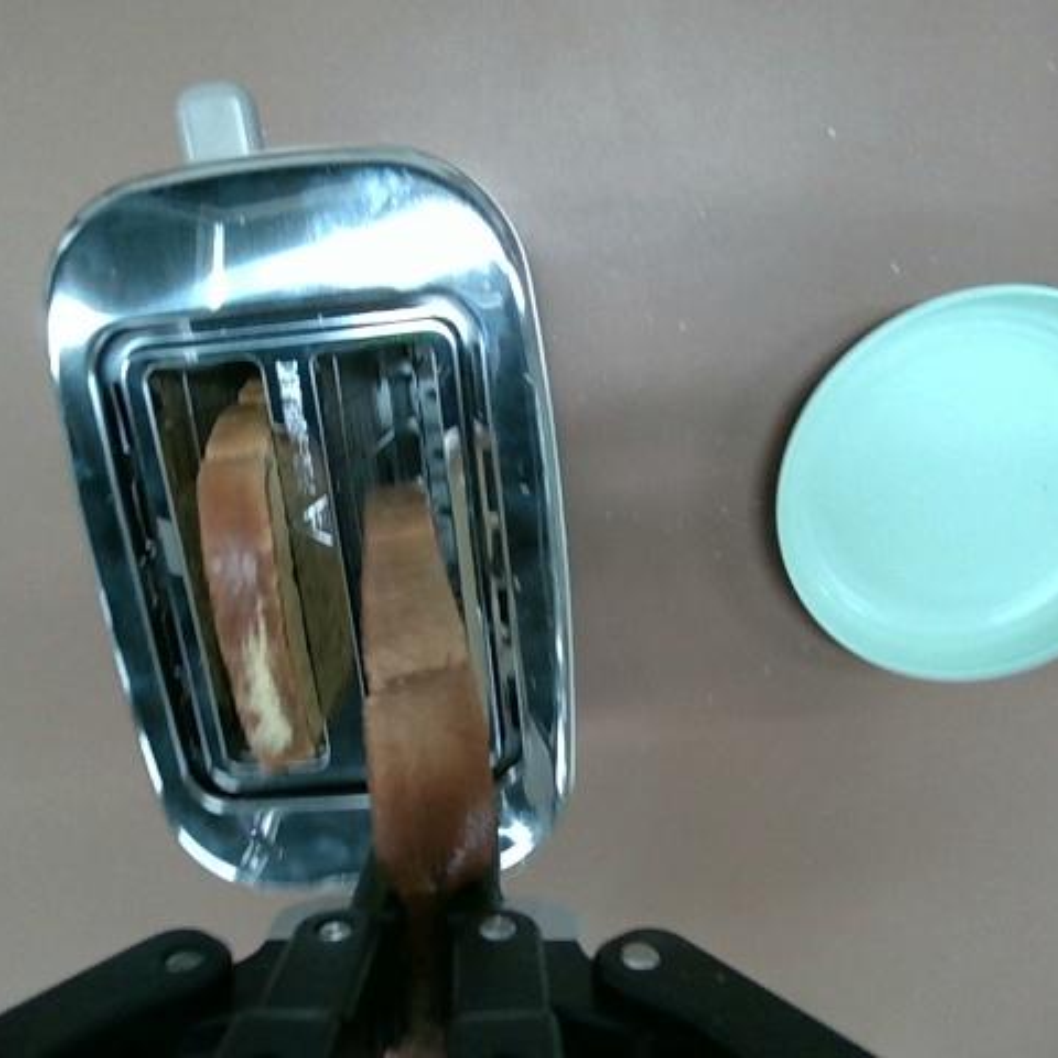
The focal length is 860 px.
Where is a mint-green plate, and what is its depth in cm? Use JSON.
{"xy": [984, 483], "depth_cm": 43.3}
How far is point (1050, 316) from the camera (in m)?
0.398
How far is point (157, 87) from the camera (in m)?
0.401
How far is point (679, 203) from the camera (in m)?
0.408
